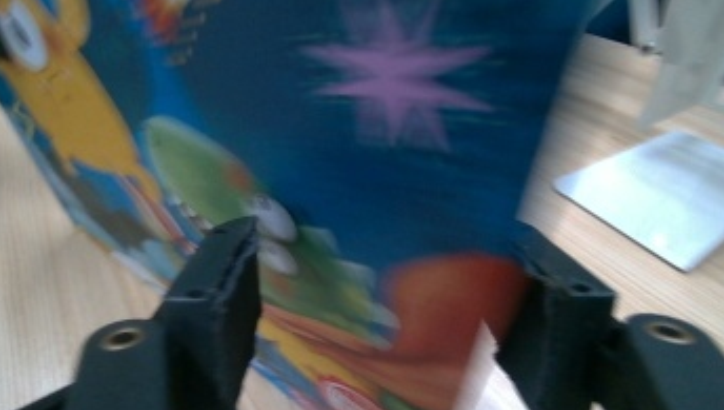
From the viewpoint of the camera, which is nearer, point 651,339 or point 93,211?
point 651,339

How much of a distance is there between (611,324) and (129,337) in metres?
0.07

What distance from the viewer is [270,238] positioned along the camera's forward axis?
9.7 cm

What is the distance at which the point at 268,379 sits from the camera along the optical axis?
6.89 inches

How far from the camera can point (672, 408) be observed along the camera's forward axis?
2.09 inches

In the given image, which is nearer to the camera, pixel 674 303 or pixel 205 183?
pixel 205 183

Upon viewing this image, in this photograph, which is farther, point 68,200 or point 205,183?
point 68,200

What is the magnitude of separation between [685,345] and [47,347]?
0.23m

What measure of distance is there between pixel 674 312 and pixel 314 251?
0.664 ft

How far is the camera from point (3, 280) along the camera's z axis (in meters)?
0.23

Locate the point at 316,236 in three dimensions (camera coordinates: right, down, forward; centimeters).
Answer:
(-0.9, 0.6, 8.5)

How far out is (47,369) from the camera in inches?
7.42

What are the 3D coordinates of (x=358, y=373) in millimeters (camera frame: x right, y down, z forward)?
(-1, 40, 107)

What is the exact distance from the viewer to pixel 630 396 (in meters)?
0.06

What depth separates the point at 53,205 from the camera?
0.27m

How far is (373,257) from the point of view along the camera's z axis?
78 millimetres

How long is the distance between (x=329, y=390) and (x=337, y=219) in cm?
7.8
